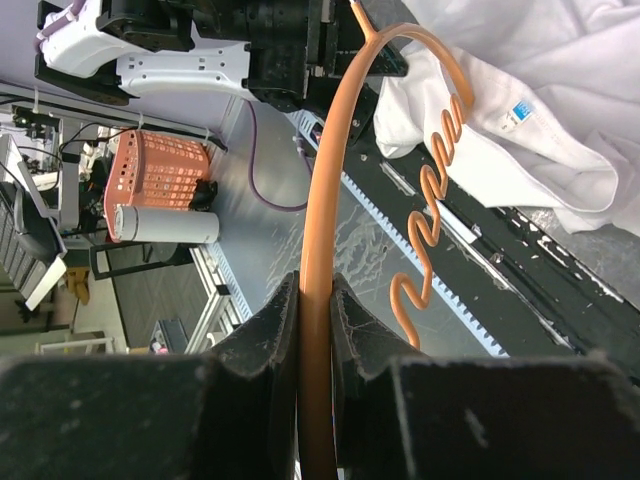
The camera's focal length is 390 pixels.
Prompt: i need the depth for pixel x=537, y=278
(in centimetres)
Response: 37.6 centimetres

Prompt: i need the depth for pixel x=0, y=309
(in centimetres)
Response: 478.0 centimetres

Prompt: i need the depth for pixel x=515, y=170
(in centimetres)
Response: 35.7 centimetres

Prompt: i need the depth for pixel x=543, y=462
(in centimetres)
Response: 2.9 centimetres

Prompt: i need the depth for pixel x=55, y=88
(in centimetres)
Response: 67.5 centimetres

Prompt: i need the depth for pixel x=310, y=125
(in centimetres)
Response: 65.1 centimetres

